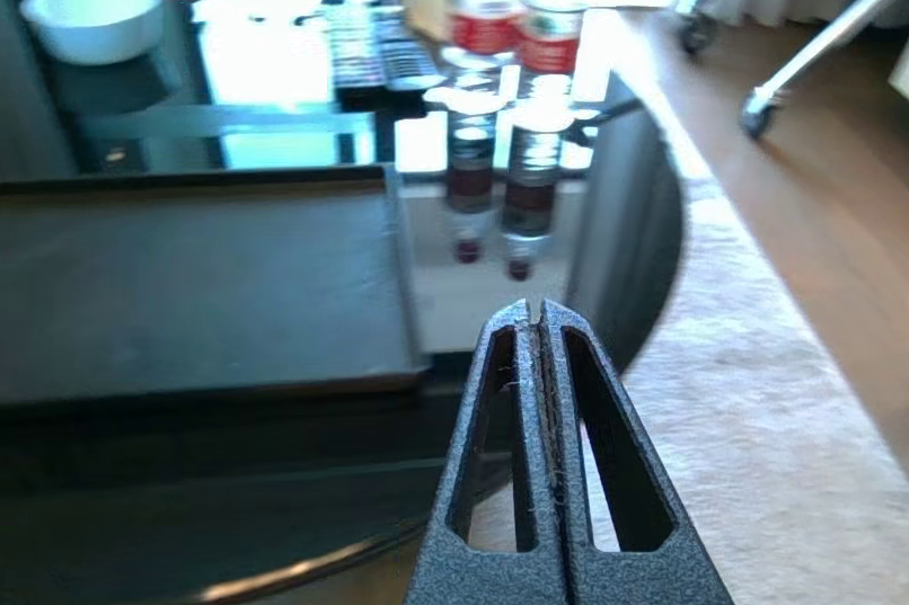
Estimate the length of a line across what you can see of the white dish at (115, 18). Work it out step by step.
Actual span ~ 11.8 cm
Edges: (36, 30), (159, 12)
Span in the image = sqrt((159 - 36)**2 + (30 - 12)**2) = 124 px
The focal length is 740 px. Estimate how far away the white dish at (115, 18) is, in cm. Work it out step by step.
Depth = focal length * actual span / span in the image = 740 * 11.8 / 124 = 70.4 cm
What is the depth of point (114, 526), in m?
0.399
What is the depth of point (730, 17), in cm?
207.1
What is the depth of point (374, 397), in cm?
48.0
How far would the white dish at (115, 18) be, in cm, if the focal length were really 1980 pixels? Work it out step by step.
Depth = focal length * actual span / span in the image = 1980 * 11.8 / 124 = 188.4 cm
